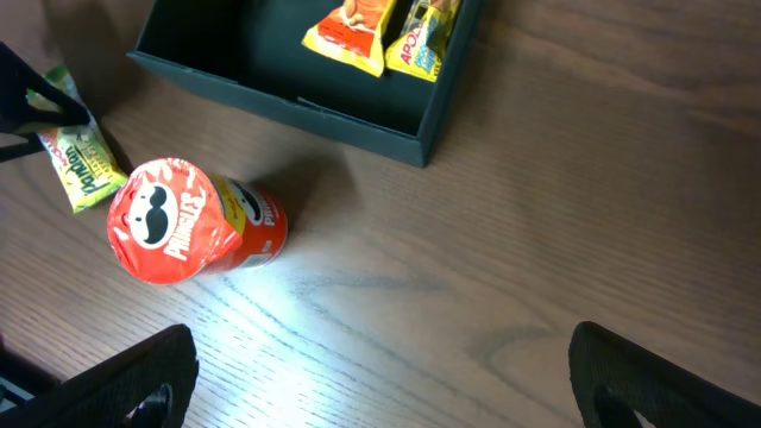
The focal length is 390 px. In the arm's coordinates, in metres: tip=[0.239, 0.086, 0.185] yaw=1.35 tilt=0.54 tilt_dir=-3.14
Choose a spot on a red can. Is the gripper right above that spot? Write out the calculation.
Red can: pixel (194, 224)
Where the gripper would land: (413, 285)
Offset right in the picture ≈ -0.115 m
Offset up in the picture ≈ 0.040 m
Picture right, in the arm's axes = (cos(yaw), sin(yaw)) = (cos(1.35), sin(1.35)) = (0.219, 0.976)
Picture up, in the arm's axes = (-sin(yaw), cos(yaw)) = (-0.976, 0.219)
Move = offset right × picture right + offset up × picture up = -0.115 × (0.219, 0.976) + 0.040 × (-0.976, 0.219) = (-0.064, -0.103) m
Target = tip + move = (0.239, 0.086) + (-0.064, -0.103) = (0.175, -0.017) m
Length of the move = √((-0.064)² + (-0.103)²) = 0.121 m
Lined up (within 0.02 m)? 0.121 ≥ 0.02, so no
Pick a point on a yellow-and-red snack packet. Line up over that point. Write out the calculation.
Yellow-and-red snack packet: pixel (345, 37)
Where the gripper would land: (413, 285)
Offset right in the picture ≈ -0.047 m
Offset up in the picture ≈ 0.180 m
Picture right, in the arm's axes = (cos(yaw), sin(yaw)) = (cos(1.35), sin(1.35)) = (0.219, 0.976)
Picture up, in the arm's axes = (-sin(yaw), cos(yaw)) = (-0.976, 0.219)
Move = offset right × picture right + offset up × picture up = -0.047 × (0.219, 0.976) + 0.180 × (-0.976, 0.219) = (-0.186, -0.006) m
Target = tip + move = (0.239, 0.086) + (-0.186, -0.006) = (0.053, 0.080) m
Length of the move = √((-0.186)² + (-0.006)²) = 0.186 m
Lined up before moving (within 0.02 m)? 0.186 ≥ 0.02, so no
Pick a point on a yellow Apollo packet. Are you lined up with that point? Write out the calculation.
Yellow Apollo packet: pixel (416, 52)
Where the gripper would land: (413, 285)
Offset right in the picture ≈ 0.005 m
Offset up in the picture ≈ 0.164 m
Picture right, in the arm's axes = (cos(yaw), sin(yaw)) = (cos(1.35), sin(1.35)) = (0.219, 0.976)
Picture up, in the arm's axes = (-sin(yaw), cos(yaw)) = (-0.976, 0.219)
Move = offset right × picture right + offset up × picture up = 0.005 × (0.219, 0.976) + 0.164 × (-0.976, 0.219) = (-0.159, 0.041) m
Target = tip + move = (0.239, 0.086) + (-0.159, 0.041) = (0.080, 0.127) m
Length of the move = √((-0.159)² + 0.041²) = 0.164 m
Lined up (within 0.02 m)? 0.164 ≥ 0.02, so no
